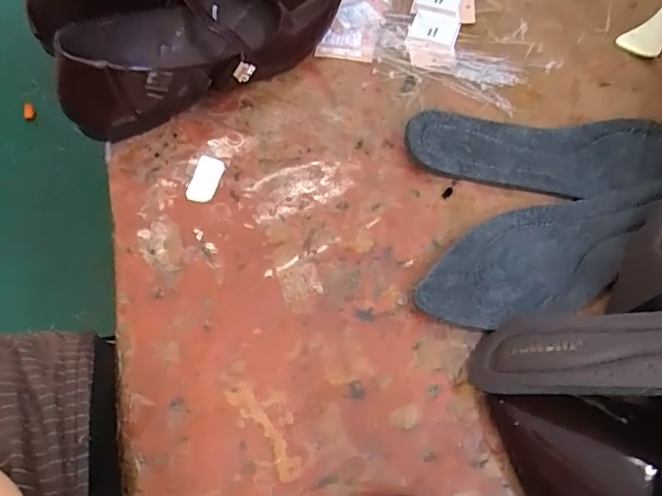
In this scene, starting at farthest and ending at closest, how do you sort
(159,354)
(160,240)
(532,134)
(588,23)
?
1. (588,23)
2. (532,134)
3. (160,240)
4. (159,354)

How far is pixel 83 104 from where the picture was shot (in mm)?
357

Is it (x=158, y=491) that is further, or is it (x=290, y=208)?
(x=290, y=208)

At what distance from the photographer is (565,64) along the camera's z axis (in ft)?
1.422

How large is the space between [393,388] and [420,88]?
0.250m

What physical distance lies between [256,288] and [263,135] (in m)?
0.133

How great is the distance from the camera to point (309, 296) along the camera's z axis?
0.331m

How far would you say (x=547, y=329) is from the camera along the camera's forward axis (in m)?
0.298

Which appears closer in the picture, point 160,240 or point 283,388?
point 283,388

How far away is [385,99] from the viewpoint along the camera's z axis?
421 mm

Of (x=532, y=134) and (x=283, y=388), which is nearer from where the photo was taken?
(x=283, y=388)

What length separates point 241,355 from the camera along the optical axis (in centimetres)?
30.9

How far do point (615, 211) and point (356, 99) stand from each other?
0.213 metres

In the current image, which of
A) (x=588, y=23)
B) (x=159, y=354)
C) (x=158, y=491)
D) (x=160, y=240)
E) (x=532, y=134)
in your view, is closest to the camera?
(x=158, y=491)

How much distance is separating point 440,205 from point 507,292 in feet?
0.259

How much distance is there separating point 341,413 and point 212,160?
0.694ft

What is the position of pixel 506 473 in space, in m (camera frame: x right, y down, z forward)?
(0.100, 0.129, 0.284)

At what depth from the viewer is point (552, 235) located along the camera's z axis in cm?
35.1

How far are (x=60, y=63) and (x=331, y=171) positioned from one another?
19.9cm

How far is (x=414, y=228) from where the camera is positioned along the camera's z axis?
0.355m

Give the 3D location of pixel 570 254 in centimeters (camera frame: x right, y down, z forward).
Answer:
(16.2, 0.5, 34.5)

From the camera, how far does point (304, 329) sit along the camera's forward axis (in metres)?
0.318

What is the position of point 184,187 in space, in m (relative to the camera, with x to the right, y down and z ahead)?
(-0.110, -0.045, 0.373)
